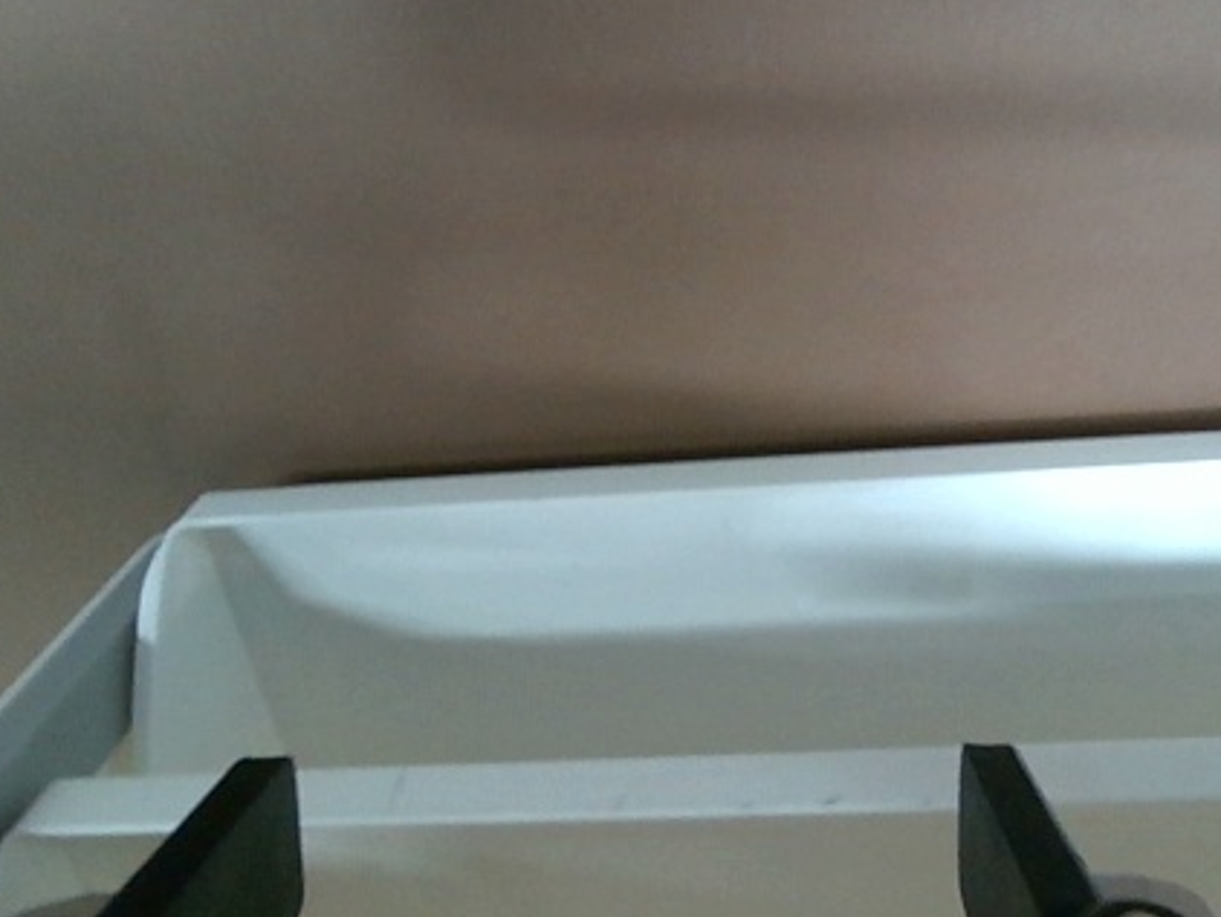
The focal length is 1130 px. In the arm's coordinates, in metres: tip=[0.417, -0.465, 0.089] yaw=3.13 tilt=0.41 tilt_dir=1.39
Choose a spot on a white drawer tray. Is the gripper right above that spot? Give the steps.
White drawer tray: at (782, 614)
Spot straight below the gripper: (680, 482)
Gap right in the picture ≈ 0.021 m
Gap up in the picture ≈ -0.033 m
Picture right, in the arm's axes = (cos(yaw), sin(yaw)) = (cos(3.13), sin(3.13)) = (-1.000, 0.012)
Picture up, in the arm's axes = (-sin(yaw), cos(yaw)) = (-0.012, -1.000)
Move = gap right × picture right + gap up × picture up = 0.021 × (-1.000, 0.012) + (-0.033) × (-0.012, -1.000) = (-0.021, 0.033) m
New position = tip + move = (0.417, -0.465) + (-0.021, 0.033) = (0.396, -0.432) m
Distance to move = √((-0.021)² + 0.033²) = 0.039 m
Lined up (within 0.02 m)? 0.039 ≥ 0.02, so no
